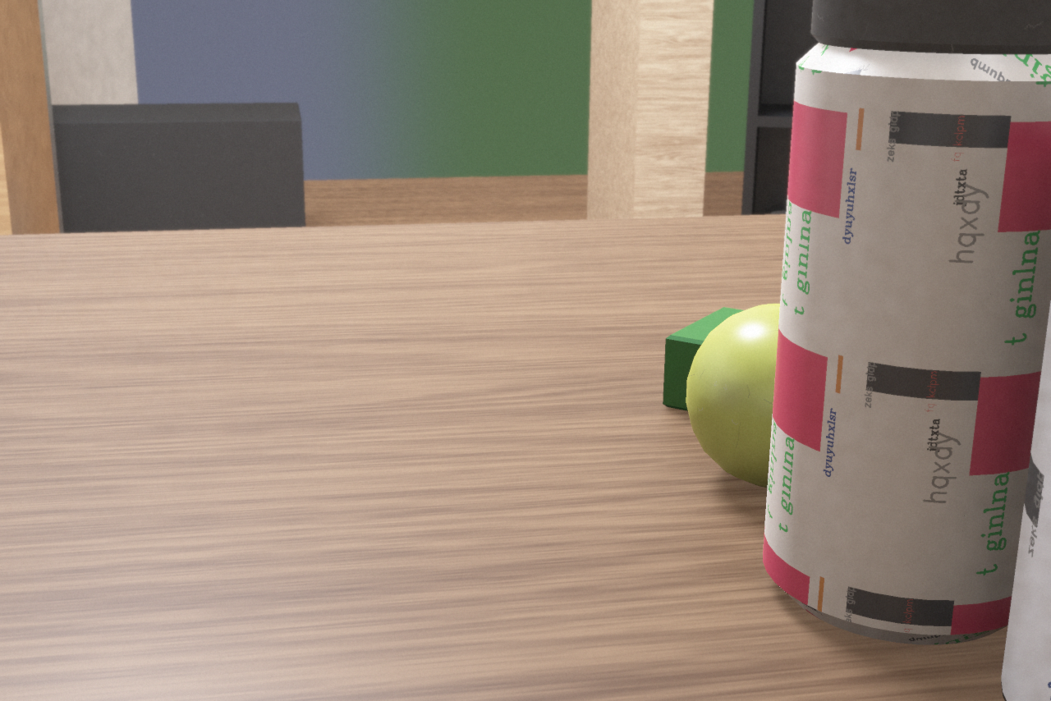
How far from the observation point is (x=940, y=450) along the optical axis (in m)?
0.290

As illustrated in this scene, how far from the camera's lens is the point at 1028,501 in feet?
0.879

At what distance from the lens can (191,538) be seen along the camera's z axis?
0.362 metres

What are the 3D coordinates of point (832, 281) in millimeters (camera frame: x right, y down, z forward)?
(69, -16, 293)

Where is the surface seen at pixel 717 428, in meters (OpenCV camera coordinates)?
(0.057, 0.023, 0.383)

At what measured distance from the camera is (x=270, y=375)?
1.653ft

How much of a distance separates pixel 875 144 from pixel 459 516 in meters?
0.166

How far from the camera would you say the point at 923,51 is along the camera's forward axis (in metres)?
0.272

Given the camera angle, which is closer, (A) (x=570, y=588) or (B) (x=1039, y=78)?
(B) (x=1039, y=78)

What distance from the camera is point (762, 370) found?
374 millimetres

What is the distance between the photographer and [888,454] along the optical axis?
29.3 centimetres

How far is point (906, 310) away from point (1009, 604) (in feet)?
0.258

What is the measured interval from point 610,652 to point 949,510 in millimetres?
84

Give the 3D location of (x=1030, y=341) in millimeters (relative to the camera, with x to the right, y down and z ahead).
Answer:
(111, -2, 285)

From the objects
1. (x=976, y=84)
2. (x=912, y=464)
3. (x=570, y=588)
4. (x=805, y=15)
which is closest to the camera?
(x=976, y=84)

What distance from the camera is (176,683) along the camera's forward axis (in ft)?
0.953

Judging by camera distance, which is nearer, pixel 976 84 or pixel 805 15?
pixel 976 84

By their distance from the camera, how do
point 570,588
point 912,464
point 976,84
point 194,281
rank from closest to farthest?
point 976,84, point 912,464, point 570,588, point 194,281

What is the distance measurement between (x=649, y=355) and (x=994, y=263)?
0.263 metres

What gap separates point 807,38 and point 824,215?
179.5 centimetres

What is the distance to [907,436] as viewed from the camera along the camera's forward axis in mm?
291

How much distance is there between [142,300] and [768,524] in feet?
1.230
